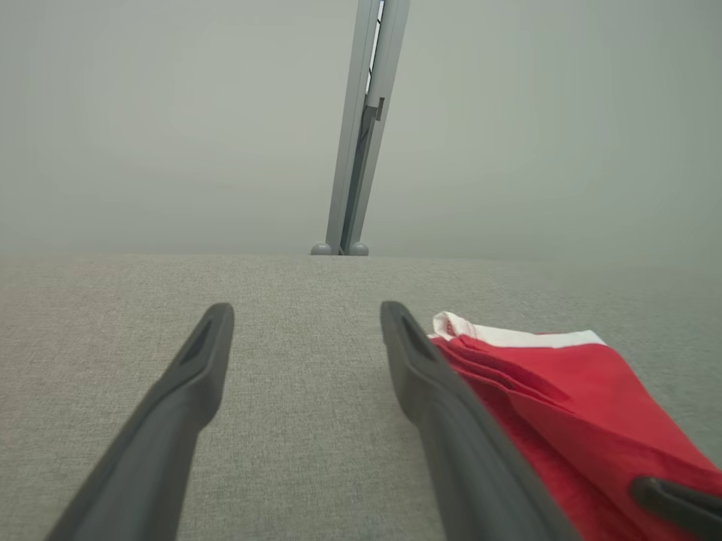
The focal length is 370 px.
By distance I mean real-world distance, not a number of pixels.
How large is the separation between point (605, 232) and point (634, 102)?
0.851ft

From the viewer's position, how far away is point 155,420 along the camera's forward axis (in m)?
0.063

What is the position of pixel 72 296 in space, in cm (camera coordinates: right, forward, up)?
(-24.3, 28.1, -2.1)

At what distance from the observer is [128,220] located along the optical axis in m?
0.603

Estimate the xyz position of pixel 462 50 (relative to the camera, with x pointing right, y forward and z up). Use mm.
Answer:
(155, 597, 338)

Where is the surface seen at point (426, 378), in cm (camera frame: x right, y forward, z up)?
(1.3, 7.9, -2.3)

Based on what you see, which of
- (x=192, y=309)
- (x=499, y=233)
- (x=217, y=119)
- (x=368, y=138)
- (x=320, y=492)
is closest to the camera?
(x=320, y=492)

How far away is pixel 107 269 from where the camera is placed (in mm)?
328

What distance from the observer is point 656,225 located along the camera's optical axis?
85.0 centimetres

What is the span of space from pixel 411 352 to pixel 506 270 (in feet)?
1.320

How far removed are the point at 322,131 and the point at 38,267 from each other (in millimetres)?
441

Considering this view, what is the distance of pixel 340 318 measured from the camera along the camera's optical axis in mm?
308

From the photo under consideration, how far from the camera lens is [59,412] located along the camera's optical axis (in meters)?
0.186

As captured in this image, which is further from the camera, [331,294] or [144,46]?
[144,46]

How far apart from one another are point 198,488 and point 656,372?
1.148ft

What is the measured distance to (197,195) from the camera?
610 millimetres

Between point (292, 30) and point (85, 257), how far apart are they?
41.5cm

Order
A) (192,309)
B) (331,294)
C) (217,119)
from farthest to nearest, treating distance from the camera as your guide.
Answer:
(217,119) > (331,294) > (192,309)

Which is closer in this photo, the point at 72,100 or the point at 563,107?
the point at 72,100

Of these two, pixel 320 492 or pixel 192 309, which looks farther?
pixel 192 309

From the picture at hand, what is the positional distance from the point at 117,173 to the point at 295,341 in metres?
0.497

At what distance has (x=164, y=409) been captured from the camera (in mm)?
65

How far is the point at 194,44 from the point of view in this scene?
0.499 meters
